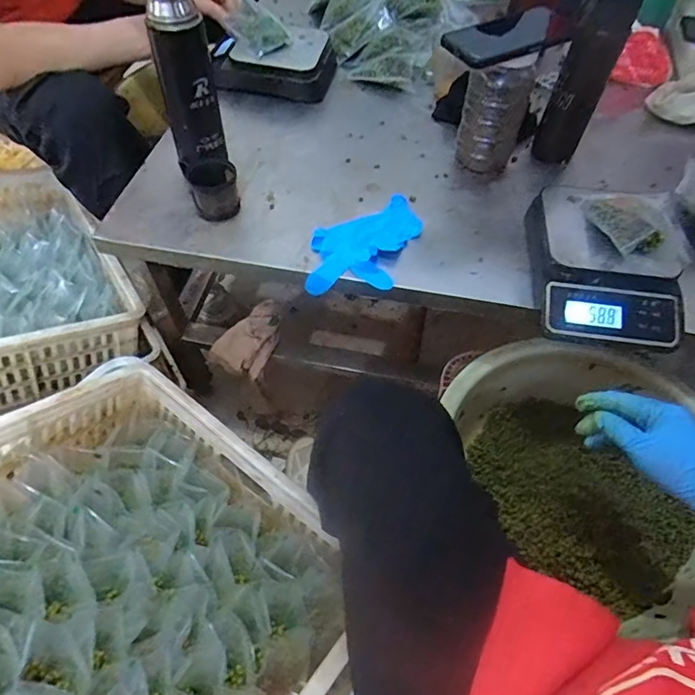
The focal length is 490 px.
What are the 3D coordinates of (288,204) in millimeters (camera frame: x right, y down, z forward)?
(-80, -195, 666)

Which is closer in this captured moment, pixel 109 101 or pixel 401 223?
pixel 401 223

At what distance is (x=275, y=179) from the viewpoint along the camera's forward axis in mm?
689

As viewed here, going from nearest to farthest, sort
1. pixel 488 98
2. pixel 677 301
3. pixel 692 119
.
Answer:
pixel 677 301 → pixel 488 98 → pixel 692 119

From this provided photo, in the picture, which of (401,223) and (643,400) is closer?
(643,400)

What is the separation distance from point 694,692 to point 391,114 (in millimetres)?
771

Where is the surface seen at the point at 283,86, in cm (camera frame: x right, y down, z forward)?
(-10.2, -42.1, 78.9)

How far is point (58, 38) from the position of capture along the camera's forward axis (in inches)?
27.50

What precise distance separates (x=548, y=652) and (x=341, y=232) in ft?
1.596

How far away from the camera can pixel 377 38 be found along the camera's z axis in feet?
2.736

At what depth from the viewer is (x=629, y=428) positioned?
0.461 meters

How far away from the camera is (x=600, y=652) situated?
0.370m

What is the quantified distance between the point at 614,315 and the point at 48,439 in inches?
26.74

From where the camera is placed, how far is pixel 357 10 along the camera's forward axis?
0.897 m

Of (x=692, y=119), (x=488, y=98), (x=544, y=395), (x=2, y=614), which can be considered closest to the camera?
(x=2, y=614)

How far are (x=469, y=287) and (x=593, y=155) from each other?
13.24 inches

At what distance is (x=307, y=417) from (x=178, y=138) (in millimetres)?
551

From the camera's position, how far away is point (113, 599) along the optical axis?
51.1cm

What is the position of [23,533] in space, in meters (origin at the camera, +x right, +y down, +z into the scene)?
(-0.322, 0.185, 0.487)

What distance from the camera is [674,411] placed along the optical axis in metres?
0.459

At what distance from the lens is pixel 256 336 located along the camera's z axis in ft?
2.586

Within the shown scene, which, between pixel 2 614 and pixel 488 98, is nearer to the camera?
pixel 2 614

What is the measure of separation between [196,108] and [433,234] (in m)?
0.335
